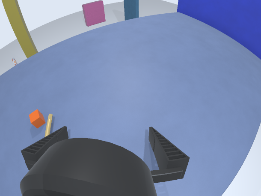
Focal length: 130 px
Figure out the distance from the fingertips to the block seen at [36, 119]. (in m) Reply in plain English.
=> The straight-line distance between the gripper tips and the block seen at [36, 119] is 0.111 meters.
